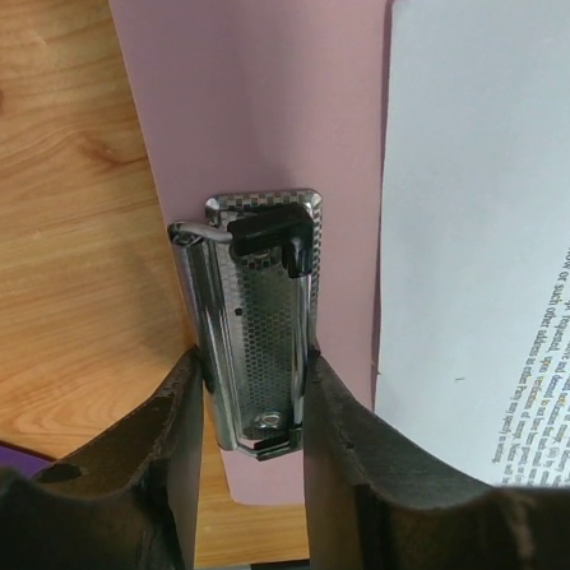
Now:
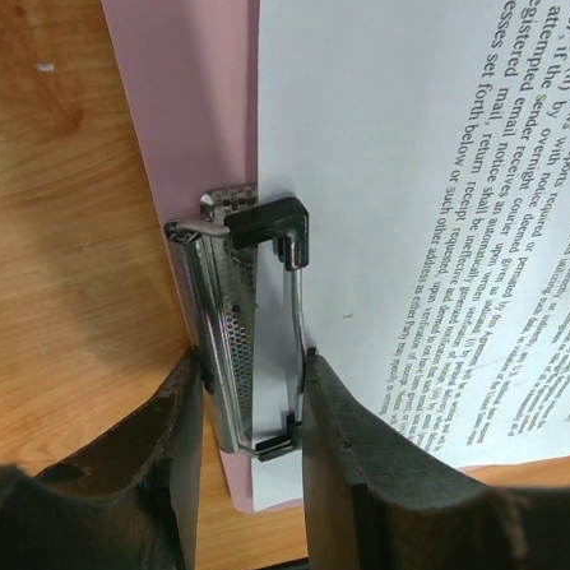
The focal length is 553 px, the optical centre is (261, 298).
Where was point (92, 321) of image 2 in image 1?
[58, 304]
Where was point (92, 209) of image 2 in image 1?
[34, 193]
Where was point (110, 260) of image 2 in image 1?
[63, 245]
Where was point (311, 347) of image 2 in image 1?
moved
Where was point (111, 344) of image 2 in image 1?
[82, 328]
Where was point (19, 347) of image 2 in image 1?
out of view
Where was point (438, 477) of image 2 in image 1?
on the gripper
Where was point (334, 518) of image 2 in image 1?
on the gripper
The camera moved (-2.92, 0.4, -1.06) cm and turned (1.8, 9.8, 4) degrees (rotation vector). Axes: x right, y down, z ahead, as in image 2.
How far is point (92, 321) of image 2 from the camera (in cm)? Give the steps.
In image 1: (58, 304)
Lens distortion: small
Without the rotation = (58, 304) rotated by (-1.8, -9.8, -4) degrees = (-56, 341)
Shift in x = -56 − 92 = -148 px
Pixels from centre = -56 − 261 = -317 px
Depth = (focal length × move right − pixels from centre × move ahead) / shift = (553 × (-2.92) − (-317) × (-1.06)) / (-148) = (-1614.76 − 336.02) / (-148) = -1950.78 / (-148) = 13.2 cm
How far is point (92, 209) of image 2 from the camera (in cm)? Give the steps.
In image 1: (34, 193)
Lens distortion: small
Without the rotation = (34, 193) rotated by (-1.8, -9.8, -4) degrees = (-92, 223)
Shift in x = -92 − 92 = -184 px
Pixels from centre = -92 − 261 = -353 px
Depth = (focal length × move right − pixels from centre × move ahead) / shift = (553 × (-2.92) − (-353) × (-1.06)) / (-184) = (-1614.76 − 374.18) / (-184) = -1988.94 / (-184) = 10.8 cm
